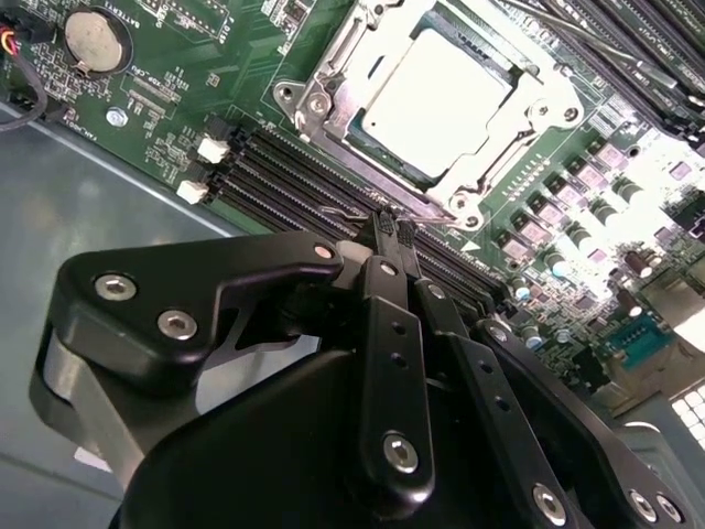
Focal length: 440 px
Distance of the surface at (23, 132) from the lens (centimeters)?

I'd say 16.9 cm.

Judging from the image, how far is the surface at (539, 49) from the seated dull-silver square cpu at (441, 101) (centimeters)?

Approximately 3.9 cm.

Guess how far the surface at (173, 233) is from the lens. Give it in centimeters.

Maybe 18.4 cm.

